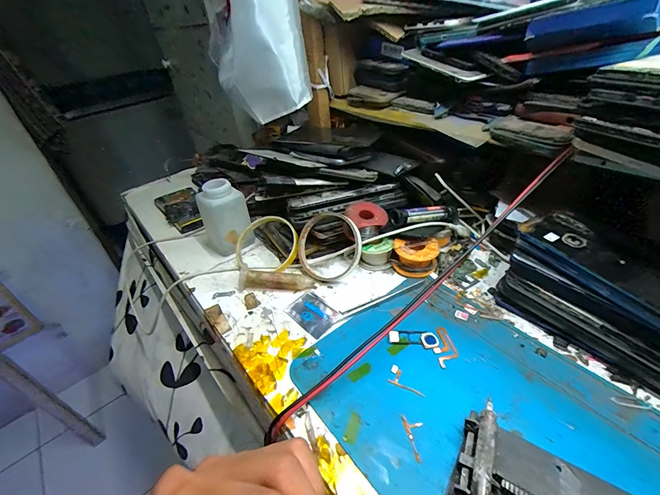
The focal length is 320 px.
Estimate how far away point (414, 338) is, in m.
0.316
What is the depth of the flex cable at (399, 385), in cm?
28.5
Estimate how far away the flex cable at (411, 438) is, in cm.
24.8
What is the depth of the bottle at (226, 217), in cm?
44.7
